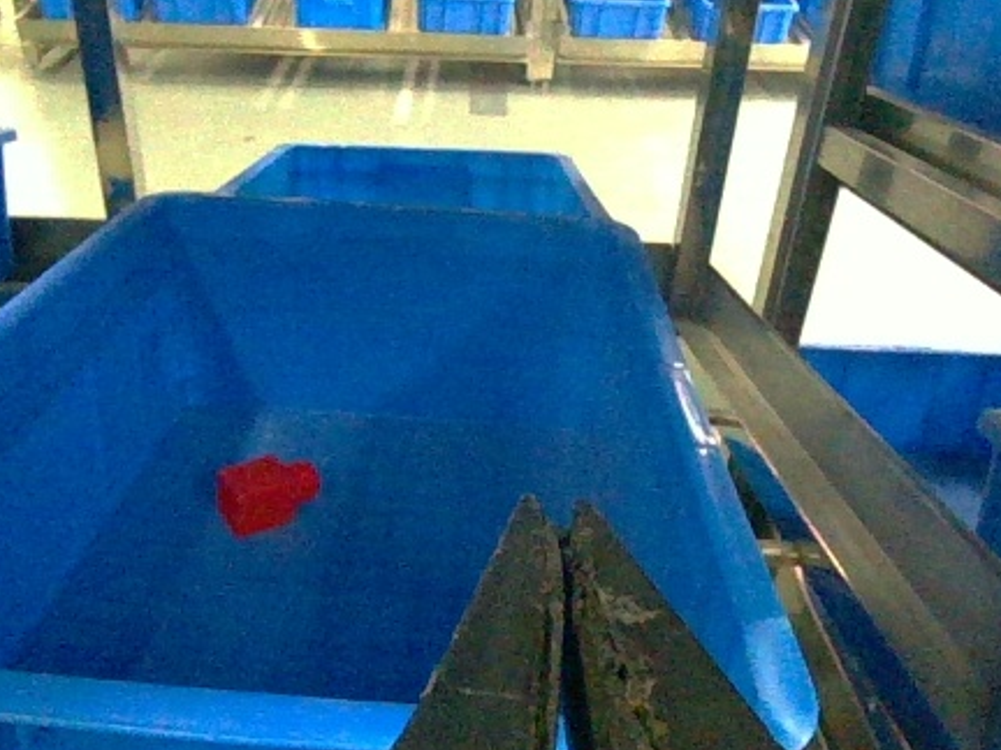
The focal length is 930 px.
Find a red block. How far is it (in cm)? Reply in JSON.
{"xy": [267, 491], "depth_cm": 56.1}
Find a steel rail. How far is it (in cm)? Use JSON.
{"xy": [914, 207], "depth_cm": 81.9}
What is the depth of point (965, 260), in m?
0.744
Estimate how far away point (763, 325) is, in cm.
88.2
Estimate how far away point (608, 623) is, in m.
0.079
